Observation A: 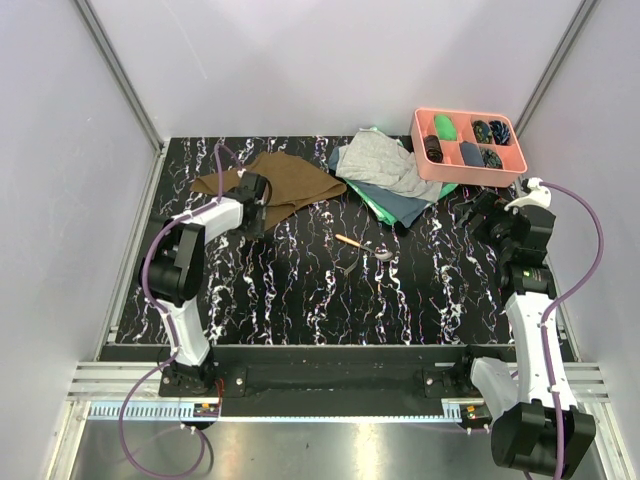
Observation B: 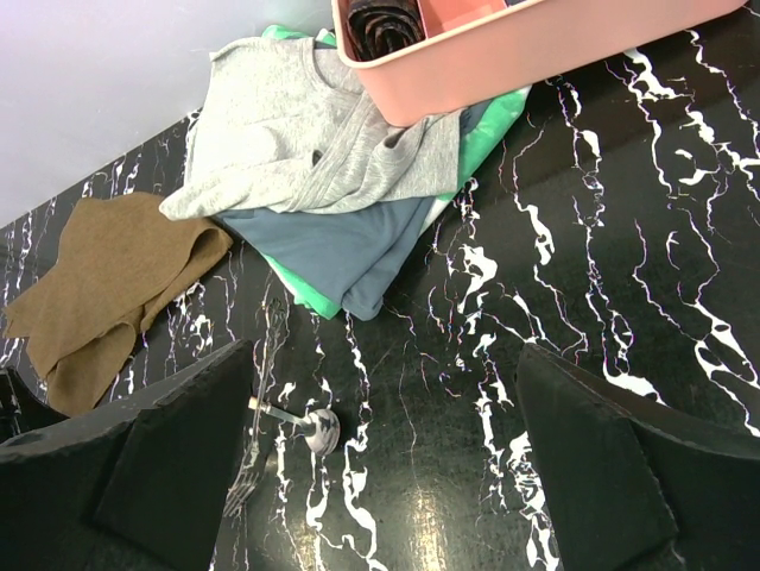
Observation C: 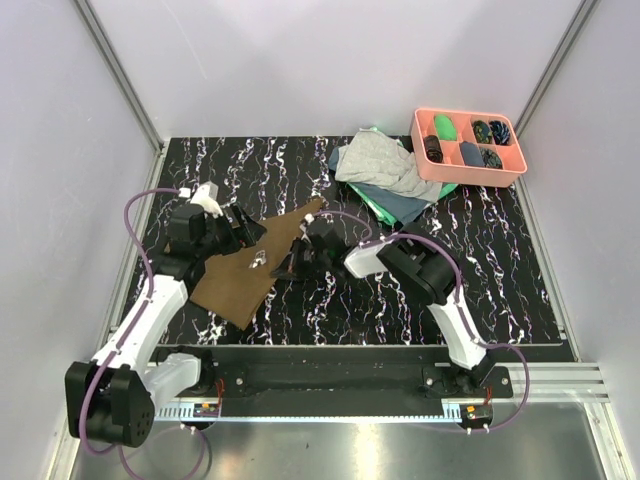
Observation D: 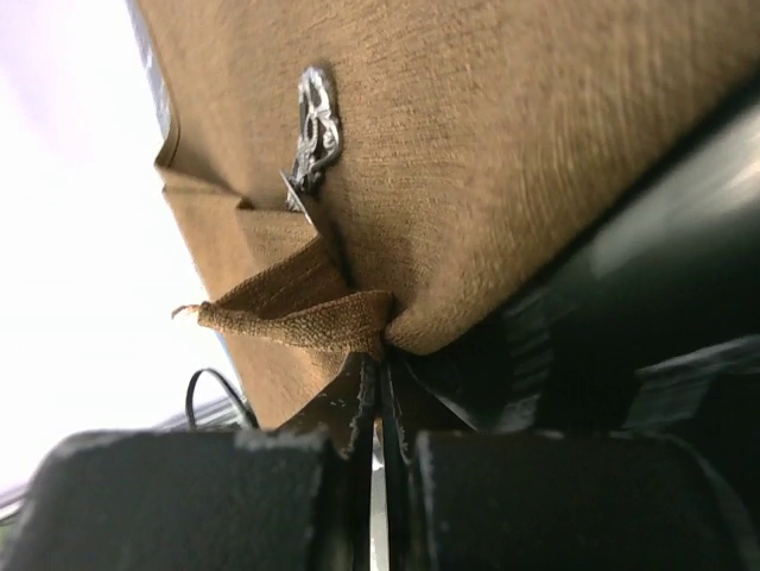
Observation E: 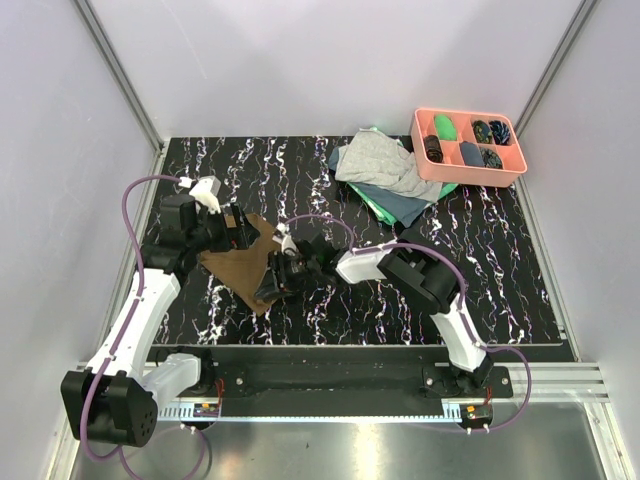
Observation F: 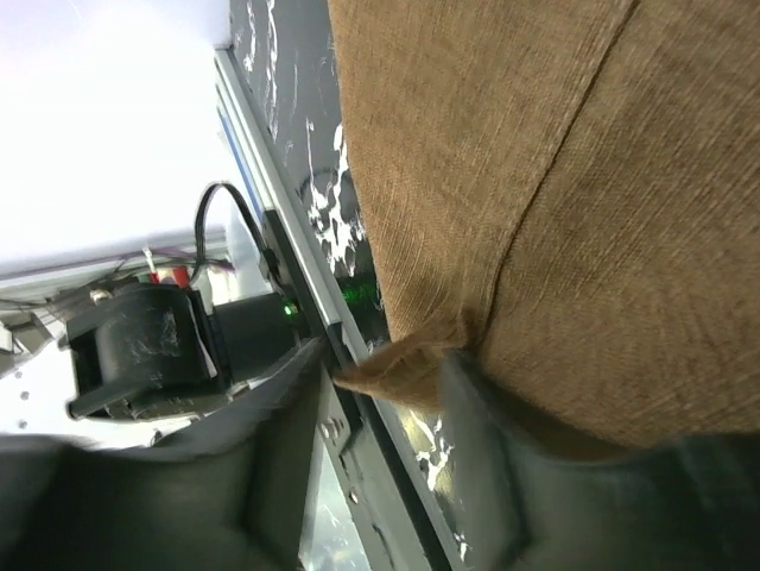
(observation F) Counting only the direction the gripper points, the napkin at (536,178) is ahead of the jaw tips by 0.006 m.
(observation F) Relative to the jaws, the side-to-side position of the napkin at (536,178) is 0.036 m to the right.
